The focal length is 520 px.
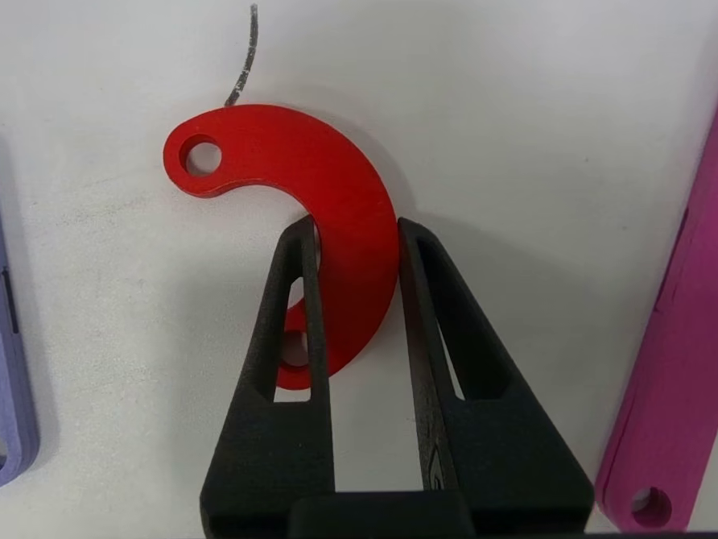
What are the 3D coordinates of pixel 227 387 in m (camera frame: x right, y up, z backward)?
(-0.032, -0.029, -0.125)

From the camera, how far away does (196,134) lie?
0.117 m

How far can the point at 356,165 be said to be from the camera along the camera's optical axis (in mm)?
114

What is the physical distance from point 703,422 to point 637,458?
0.052 feet

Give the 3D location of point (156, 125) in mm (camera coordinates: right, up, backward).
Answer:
(-50, 36, -124)

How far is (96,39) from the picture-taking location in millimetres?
124

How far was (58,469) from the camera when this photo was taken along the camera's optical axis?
124 millimetres

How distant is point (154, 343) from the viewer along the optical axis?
124 millimetres

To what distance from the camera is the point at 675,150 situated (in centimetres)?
12.7

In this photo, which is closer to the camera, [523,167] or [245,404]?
[245,404]

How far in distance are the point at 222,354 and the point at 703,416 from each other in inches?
4.30

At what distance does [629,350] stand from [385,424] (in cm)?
6.0

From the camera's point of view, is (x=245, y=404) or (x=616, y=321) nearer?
(x=245, y=404)

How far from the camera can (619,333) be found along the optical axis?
127mm

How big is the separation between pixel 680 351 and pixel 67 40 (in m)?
0.163

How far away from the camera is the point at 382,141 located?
126mm

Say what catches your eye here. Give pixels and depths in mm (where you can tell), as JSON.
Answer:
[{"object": "white worktop", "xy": [134, 312], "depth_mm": 124}, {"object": "pink strip", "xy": [715, 271], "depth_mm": 121}, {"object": "red half-ring", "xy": [326, 206]}]
